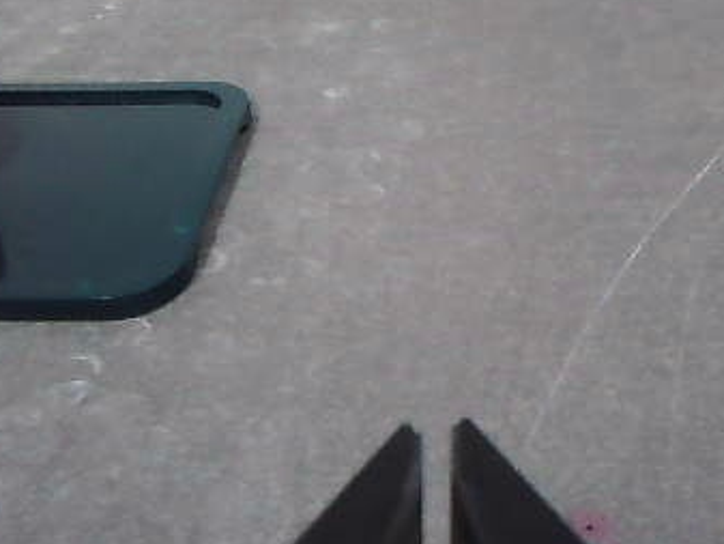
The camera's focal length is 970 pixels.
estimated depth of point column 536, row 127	42.2 centimeters
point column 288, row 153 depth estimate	41.3 centimeters
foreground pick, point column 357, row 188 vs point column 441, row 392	point column 441, row 392
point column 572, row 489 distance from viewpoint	26.0 centimeters
